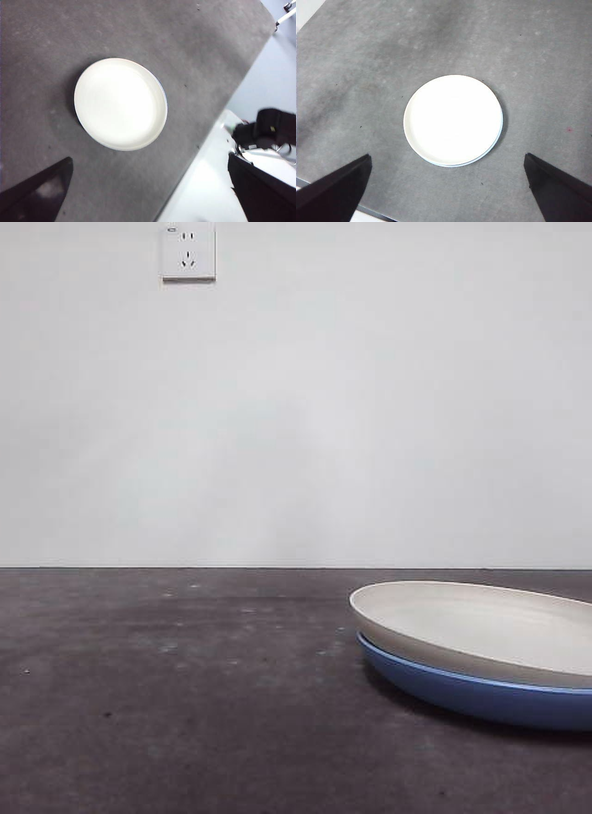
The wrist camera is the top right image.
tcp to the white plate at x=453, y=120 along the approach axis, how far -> roughly 0.311 m
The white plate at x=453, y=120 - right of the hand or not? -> yes
